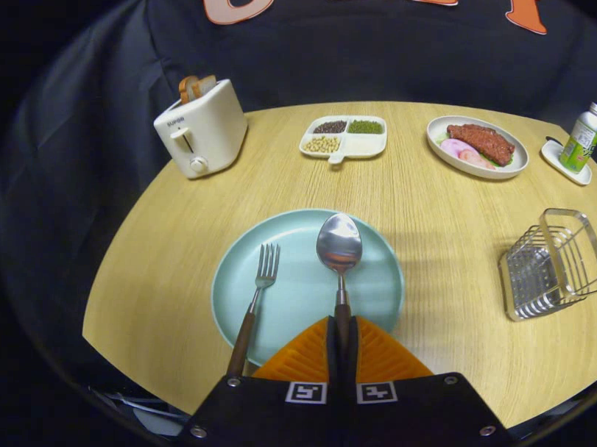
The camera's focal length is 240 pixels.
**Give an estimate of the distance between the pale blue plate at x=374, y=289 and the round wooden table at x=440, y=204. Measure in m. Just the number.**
0.166

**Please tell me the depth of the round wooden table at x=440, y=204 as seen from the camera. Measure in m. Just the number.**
0.282

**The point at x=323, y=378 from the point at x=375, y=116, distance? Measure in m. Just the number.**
0.563

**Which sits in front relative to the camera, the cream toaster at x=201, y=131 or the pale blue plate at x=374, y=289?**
pale blue plate

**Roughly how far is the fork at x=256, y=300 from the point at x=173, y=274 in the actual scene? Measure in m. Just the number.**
0.156

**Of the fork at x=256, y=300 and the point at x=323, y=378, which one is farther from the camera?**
fork at x=256, y=300

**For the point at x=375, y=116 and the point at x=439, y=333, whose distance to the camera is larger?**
point at x=375, y=116

